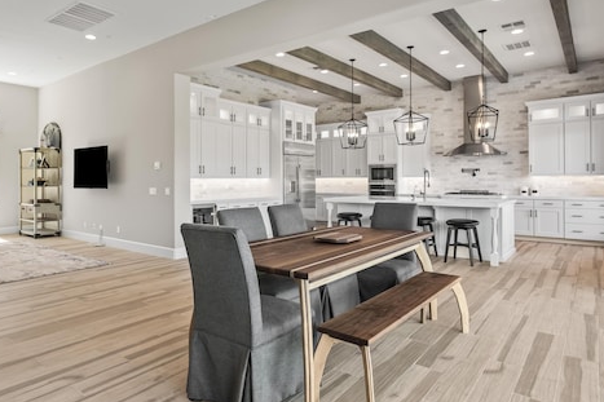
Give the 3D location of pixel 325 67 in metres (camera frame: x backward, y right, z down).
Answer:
(-6.93, 0.40, -2.29)

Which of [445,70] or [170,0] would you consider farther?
[445,70]

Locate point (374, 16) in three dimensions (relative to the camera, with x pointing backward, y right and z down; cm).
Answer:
(-396, 71, -182)

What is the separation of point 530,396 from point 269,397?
4.85 ft

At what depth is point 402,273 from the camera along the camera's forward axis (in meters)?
3.58

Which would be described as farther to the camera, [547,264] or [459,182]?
[459,182]

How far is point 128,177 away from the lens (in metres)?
6.90

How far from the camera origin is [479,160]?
28.7 ft

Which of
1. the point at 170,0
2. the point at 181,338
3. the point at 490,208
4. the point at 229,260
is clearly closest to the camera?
the point at 229,260

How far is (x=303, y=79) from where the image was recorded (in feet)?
26.6

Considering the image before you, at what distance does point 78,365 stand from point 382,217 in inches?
114

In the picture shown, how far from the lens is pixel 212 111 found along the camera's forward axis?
7471mm

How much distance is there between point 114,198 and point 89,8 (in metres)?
3.36

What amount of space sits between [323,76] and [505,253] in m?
4.70

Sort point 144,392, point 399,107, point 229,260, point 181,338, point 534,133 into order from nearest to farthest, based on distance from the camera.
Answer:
1. point 229,260
2. point 144,392
3. point 181,338
4. point 534,133
5. point 399,107

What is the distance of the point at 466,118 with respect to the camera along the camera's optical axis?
855cm

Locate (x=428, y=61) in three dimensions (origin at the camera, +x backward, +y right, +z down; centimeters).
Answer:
(-725, 226, -250)

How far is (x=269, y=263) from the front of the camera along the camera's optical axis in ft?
7.90

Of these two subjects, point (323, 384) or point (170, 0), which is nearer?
point (323, 384)

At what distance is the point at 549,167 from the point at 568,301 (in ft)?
14.7

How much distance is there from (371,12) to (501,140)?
5.70m

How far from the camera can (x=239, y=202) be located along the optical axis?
7621 mm

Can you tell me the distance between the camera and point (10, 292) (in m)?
4.44
